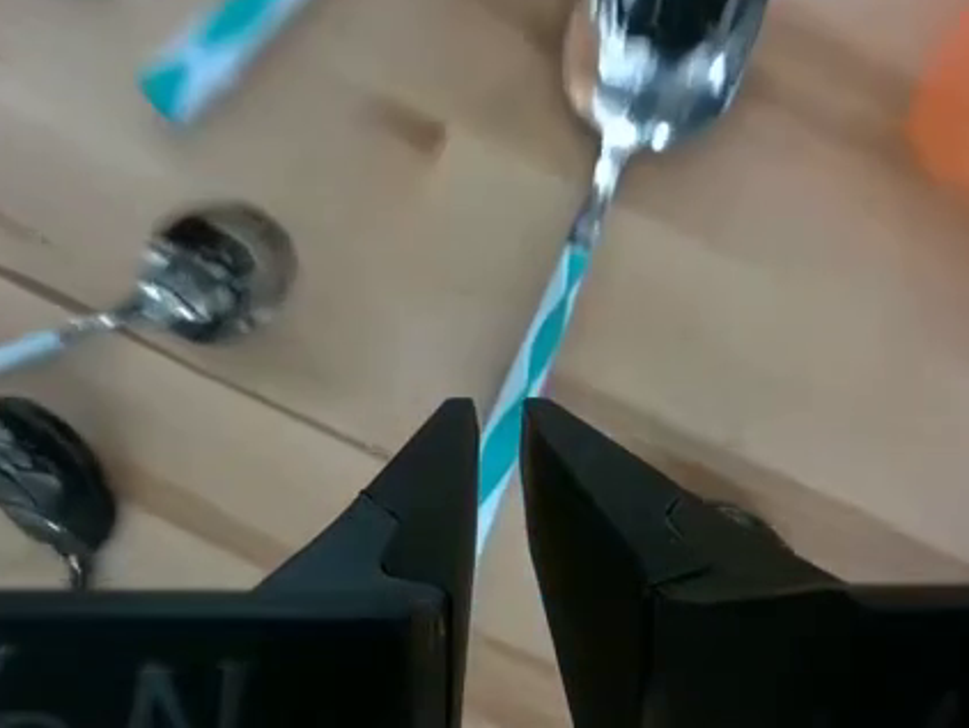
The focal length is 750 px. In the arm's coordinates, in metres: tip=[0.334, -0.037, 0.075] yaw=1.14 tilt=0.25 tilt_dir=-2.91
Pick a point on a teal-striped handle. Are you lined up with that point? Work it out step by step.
Teal-striped handle: pixel (531, 370)
Going straight down, the gripper lands at: (532, 328)
Offset right in the image ≈ 0.000 m
Offset up in the image ≈ -0.011 m
Image right, in the arm's axes = (cos(yaw), sin(yaw)) = (cos(1.14), sin(1.14)) = (0.418, 0.909)
Image up, in the arm's axes = (-sin(yaw), cos(yaw)) = (-0.909, 0.418)
Move = offset right · image right + offset up · image up = 0.000 · (0.418, 0.909) + (-0.011) · (-0.909, 0.418) = (0.010, -0.005) m
Target = tip + move = (0.334, -0.037) + (0.010, -0.005) = (0.344, -0.042) m
Length of the move = √(0.010² + (-0.005)²) = 0.011 m
Lined up (within 0.02 m)? 0.011 < 0.02, so yes
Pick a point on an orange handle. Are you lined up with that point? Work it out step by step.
Orange handle: pixel (56, 338)
Going straight down, the gripper lands at: (532, 328)
Offset right in the image ≈ -0.129 m
Offset up in the image ≈ -0.006 m
Image right, in the arm's axes = (cos(yaw), sin(yaw)) = (cos(1.14), sin(1.14)) = (0.418, 0.909)
Image up, in the arm's axes = (-sin(yaw), cos(yaw)) = (-0.909, 0.418)
Move = offset right · image right + offset up · image up = -0.129 · (0.418, 0.909) + (-0.006) · (-0.909, 0.418) = (-0.048, -0.120) m
Target = tip + move = (0.334, -0.037) + (-0.048, -0.120) = (0.286, -0.157) m
Length of the move = √((-0.048)² + (-0.120)²) = 0.129 m
Lined up (within 0.02 m)? 0.129 ≥ 0.02, so no
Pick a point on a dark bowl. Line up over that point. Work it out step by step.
Dark bowl: pixel (44, 474)
Going straight down, the gripper lands at: (532, 328)
Offset right in the image ≈ -0.123 m
Offset up in the image ≈ -0.039 m
Image right, in the arm's axes = (cos(yaw), sin(yaw)) = (cos(1.14), sin(1.14)) = (0.418, 0.909)
Image up, in the arm's axes = (-sin(yaw), cos(yaw)) = (-0.909, 0.418)
Move = offset right · image right + offset up · image up = -0.123 · (0.418, 0.909) + (-0.039) · (-0.909, 0.418) = (-0.016, -0.128) m
Target = tip + move = (0.334, -0.037) + (-0.016, -0.128) = (0.318, -0.165) m
Length of the move = √((-0.016)² + (-0.128)²) = 0.129 m
Lined up to begin with (within 0.02 m)? 0.129 ≥ 0.02, so no
